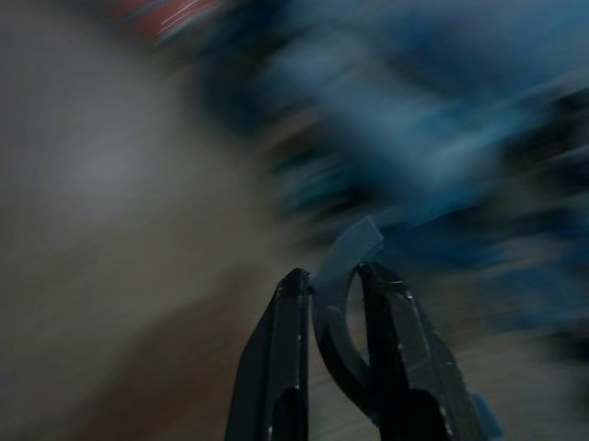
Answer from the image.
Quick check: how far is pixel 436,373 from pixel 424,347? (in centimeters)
0.5

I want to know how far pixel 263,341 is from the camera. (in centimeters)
7.5

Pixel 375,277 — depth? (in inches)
3.6

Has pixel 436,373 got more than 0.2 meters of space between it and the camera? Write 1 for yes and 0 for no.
0

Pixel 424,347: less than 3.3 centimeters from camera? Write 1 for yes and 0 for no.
0

